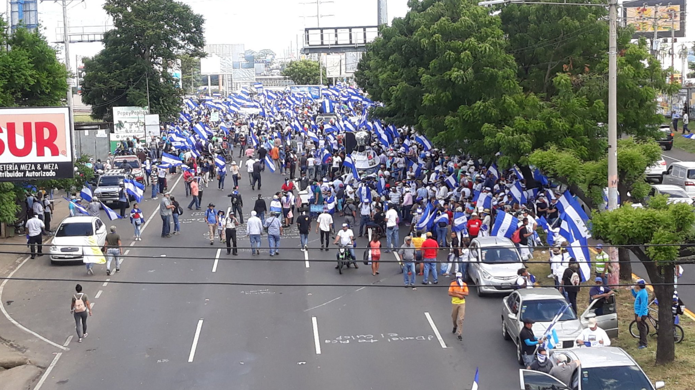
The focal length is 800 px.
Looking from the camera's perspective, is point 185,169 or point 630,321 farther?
point 185,169

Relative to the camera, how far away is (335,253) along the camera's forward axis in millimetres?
26281

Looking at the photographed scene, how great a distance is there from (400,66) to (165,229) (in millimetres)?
14272

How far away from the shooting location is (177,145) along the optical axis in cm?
4456

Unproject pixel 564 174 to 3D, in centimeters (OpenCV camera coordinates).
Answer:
(559, -53, 2069)

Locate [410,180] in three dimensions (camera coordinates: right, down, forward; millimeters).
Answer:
(2457, -564, 31297)

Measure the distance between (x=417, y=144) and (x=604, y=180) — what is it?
67.7 ft

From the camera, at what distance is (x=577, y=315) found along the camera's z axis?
18.7 m

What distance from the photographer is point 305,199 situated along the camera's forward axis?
2986 centimetres

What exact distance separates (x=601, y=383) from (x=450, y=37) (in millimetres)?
18263

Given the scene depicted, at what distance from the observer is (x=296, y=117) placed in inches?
2313

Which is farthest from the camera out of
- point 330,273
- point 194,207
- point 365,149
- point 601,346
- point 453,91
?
point 365,149

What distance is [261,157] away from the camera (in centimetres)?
4297

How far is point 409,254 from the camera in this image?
22.2 metres

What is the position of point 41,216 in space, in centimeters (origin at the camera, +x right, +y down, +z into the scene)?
(-1101, 78, 2883)

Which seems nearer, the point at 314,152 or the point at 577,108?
the point at 577,108

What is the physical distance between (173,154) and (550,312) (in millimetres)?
32733

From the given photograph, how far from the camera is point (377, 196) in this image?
28047mm

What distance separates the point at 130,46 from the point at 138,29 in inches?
64.0

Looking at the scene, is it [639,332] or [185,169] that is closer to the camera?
[639,332]

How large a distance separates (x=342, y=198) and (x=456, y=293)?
48.4ft

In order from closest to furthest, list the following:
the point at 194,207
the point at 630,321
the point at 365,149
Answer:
the point at 630,321 → the point at 194,207 → the point at 365,149

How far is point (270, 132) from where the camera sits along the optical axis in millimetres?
54875
